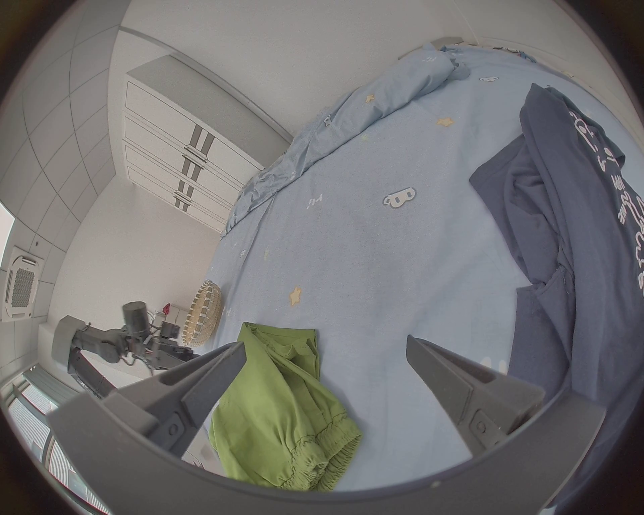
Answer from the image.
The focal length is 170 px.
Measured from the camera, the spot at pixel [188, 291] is 2523 millimeters away.
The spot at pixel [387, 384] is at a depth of 145 millimeters.
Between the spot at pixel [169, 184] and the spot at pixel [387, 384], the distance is 2490 millimeters.
